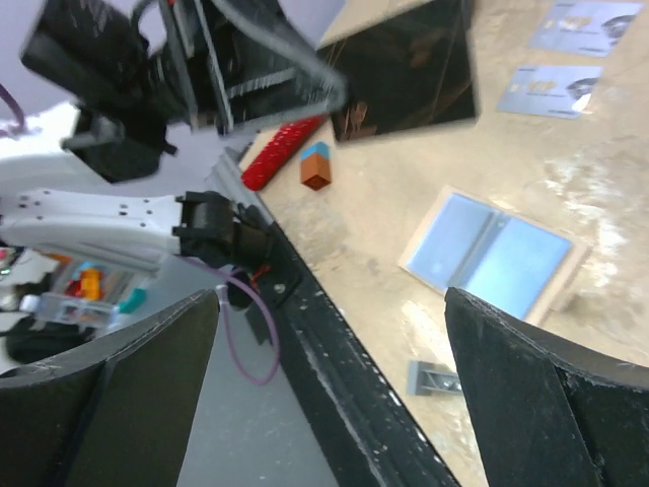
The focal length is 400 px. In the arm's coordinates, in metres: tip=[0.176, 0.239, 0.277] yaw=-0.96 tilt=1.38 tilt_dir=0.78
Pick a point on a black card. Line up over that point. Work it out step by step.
Black card: pixel (407, 66)
Going straight down, the gripper lands at: (540, 373)
Offset right in the picture ~ 0.029 m (measured in the arm's xy plane; from this camera angle, the point appears left of the landing spot)
Offset up in the picture ~ 0.124 m
Picture right, in the arm's axes = (cos(yaw), sin(yaw)) = (cos(-0.96), sin(-0.96)) = (0.574, -0.819)
Picture up, in the arm's axes = (-sin(yaw), cos(yaw)) = (0.819, 0.574)
Move = offset right * picture right + offset up * picture up = 0.029 * (0.574, -0.819) + 0.124 * (0.819, 0.574) = (0.118, 0.047) m
Goal = tip + move = (0.176, 0.239) + (0.118, 0.047) = (0.294, 0.286) m
Distance to move = sqrt(0.118**2 + 0.047**2) = 0.127 m
Lined up to begin with (within 0.02 m)? 0.127 >= 0.02, so no
